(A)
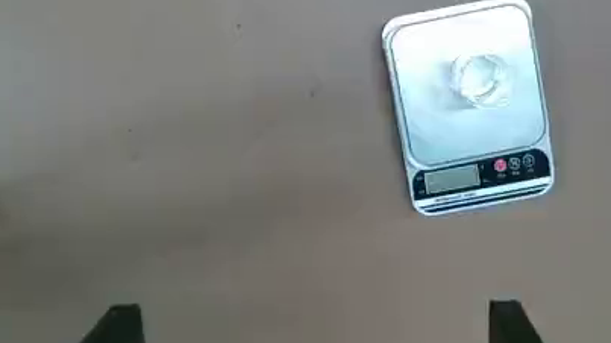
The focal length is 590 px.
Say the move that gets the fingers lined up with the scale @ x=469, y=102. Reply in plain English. Shift 11.8 cm to the right and 0.4 cm up.
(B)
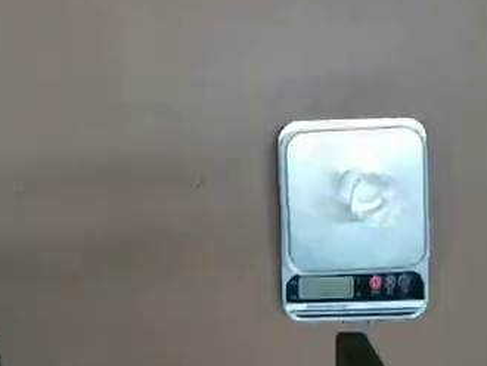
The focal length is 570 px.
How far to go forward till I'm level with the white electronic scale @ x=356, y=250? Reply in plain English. Approximately 39.8 cm.
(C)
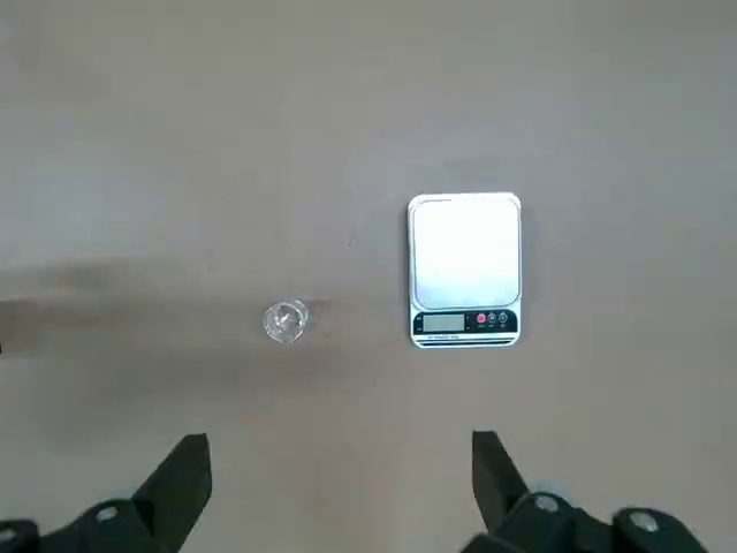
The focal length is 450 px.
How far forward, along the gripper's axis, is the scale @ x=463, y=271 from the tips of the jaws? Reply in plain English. Something like 42.3 cm.
